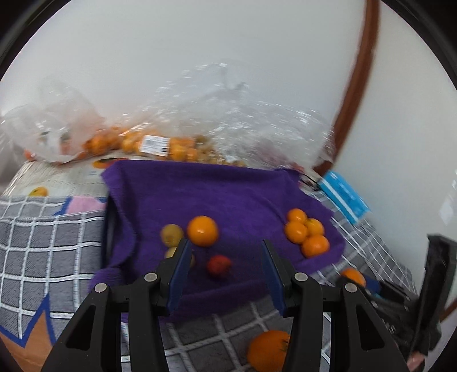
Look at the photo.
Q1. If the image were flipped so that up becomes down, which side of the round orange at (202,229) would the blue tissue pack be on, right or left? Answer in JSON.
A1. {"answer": "right"}

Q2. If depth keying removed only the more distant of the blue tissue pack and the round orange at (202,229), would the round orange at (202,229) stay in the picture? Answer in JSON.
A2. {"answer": "yes"}

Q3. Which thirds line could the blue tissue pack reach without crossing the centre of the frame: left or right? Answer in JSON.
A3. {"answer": "right"}

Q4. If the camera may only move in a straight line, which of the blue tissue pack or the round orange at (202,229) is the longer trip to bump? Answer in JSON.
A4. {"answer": "the blue tissue pack"}

